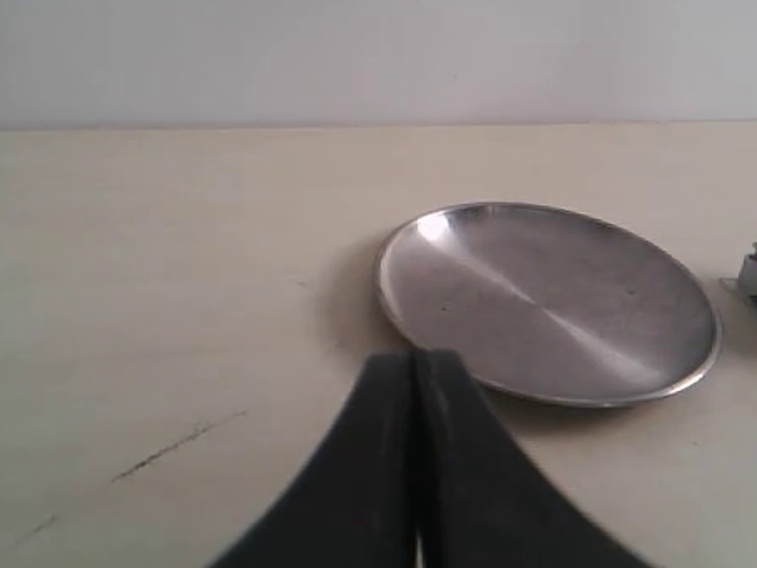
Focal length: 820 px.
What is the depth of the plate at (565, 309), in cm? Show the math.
Actual span ≈ 19.8 cm
Edges: (378, 258), (718, 351)
Apparent span = sqrt((718 - 378)^2 + (351 - 258)^2) = 352 px
Depth = focal length * actual span / apparent span = 820 * 19.8 / 352 = 46.1 cm
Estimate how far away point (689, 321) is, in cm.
47.5
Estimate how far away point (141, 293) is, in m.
0.477
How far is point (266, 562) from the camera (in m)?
0.068
